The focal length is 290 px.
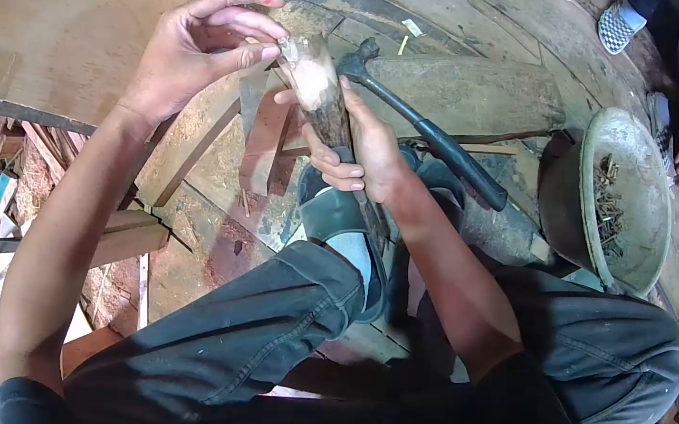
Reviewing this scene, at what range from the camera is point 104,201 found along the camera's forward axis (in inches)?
6.78

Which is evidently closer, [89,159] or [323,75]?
[89,159]

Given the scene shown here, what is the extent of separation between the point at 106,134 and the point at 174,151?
0.38m

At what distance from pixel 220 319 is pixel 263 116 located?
11.62 inches

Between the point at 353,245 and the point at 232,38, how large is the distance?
0.30 metres

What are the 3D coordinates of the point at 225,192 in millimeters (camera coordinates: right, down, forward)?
(-213, -40, 524)

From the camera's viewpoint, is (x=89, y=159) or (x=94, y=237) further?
(x=94, y=237)

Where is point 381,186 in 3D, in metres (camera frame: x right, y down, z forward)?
(0.042, -0.026, 0.292)

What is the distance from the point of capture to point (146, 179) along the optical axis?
50.1 centimetres

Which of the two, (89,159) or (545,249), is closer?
(89,159)

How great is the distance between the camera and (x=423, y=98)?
41.1cm

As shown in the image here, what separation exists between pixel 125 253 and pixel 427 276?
462mm

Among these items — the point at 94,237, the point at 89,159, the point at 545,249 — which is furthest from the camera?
the point at 545,249

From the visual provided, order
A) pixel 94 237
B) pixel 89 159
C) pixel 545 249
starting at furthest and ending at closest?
pixel 545 249
pixel 94 237
pixel 89 159

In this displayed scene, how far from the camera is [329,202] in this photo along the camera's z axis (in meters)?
0.44

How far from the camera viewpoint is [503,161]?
47.8 cm

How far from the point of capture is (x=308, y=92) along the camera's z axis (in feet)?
0.78

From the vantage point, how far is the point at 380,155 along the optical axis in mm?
264

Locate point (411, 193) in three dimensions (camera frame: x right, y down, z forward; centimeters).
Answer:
(7.1, -1.8, 28.0)

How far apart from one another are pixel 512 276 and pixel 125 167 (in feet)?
1.48

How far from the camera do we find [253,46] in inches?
7.63

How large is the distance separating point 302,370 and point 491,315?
39.1 centimetres

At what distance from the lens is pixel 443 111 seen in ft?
1.34
